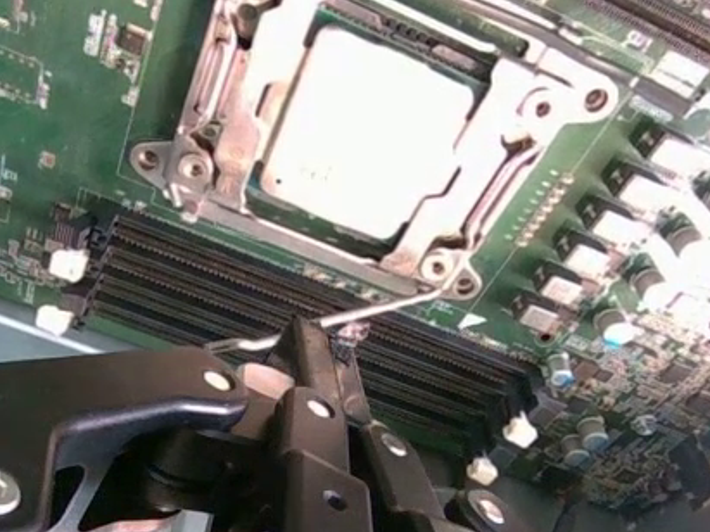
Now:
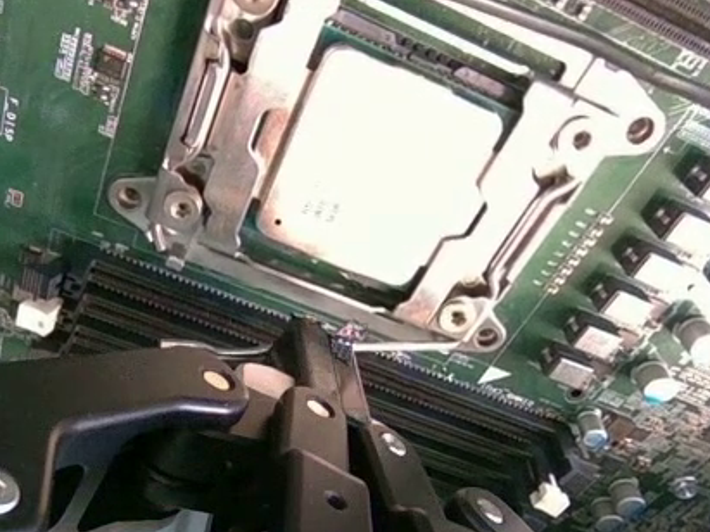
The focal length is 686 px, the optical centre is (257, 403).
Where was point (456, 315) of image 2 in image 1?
[436, 265]
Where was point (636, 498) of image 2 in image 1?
[600, 433]
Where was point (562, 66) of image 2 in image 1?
[526, 44]
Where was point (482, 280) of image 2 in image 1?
[459, 234]
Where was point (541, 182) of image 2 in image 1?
[509, 147]
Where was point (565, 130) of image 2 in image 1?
[529, 100]
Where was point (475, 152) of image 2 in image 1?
[450, 121]
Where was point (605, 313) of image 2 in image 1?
[568, 264]
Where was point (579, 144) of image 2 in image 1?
[541, 112]
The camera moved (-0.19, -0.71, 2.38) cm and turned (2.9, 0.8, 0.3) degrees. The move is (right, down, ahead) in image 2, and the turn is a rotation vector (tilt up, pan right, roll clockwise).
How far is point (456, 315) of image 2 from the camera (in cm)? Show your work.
Same point in image 1: (436, 265)
Lens distortion: small
Without the rotation = (436, 265) rotated by (-2.9, -0.8, -0.3) degrees = (424, 300)
Parallax in x = 424 - 456 = -32 px
Pixels from centre = 424 - 257 = 167 px
Depth = (focal length · move right - pixels from centre · move ahead) / parallax = (686 · (-0.19) - 167 · 2.38) / (-32) = (-130.34 - 397.46) / (-32) = -527.8 / (-32) = 16.5 cm
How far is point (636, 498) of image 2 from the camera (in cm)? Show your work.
Same point in image 1: (600, 433)
Lens distortion: small
Without the rotation = (600, 433) rotated by (-2.9, -0.8, -0.3) degrees = (589, 466)
Parallax in x = 589 - 636 = -47 px
Pixels from centre = 589 - 257 = 332 px
Depth = (focal length · move right - pixels from centre · move ahead) / parallax = (686 · (-0.19) - 332 · 2.38) / (-47) = (-130.34 - 790.16) / (-47) = -920.5 / (-47) = 19.6 cm
